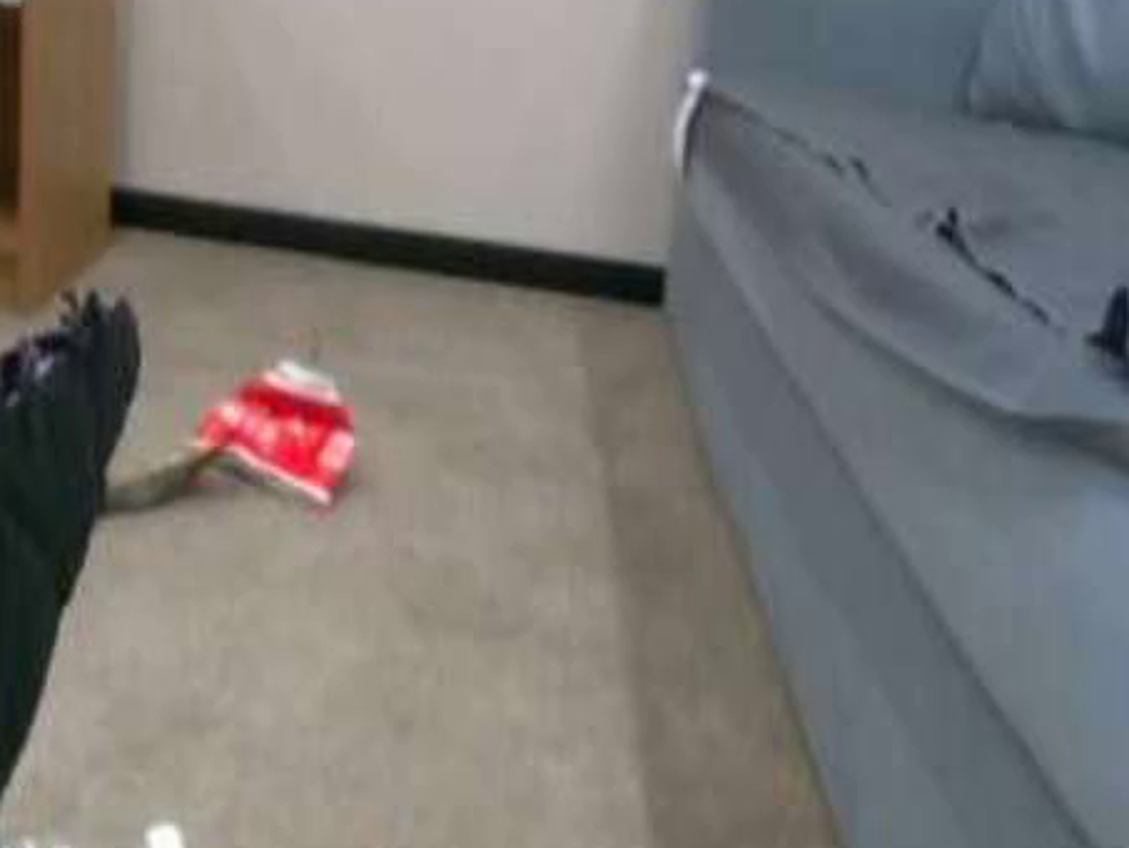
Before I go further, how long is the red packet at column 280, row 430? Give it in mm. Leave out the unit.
138
